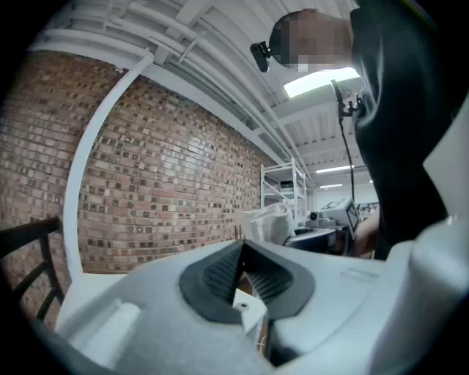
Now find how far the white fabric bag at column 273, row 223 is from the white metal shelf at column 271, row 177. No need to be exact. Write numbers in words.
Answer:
Two thousand one hundred eighty-five millimetres.
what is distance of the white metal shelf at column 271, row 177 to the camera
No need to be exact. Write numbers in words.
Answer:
Two thousand one hundred ninety-nine millimetres.
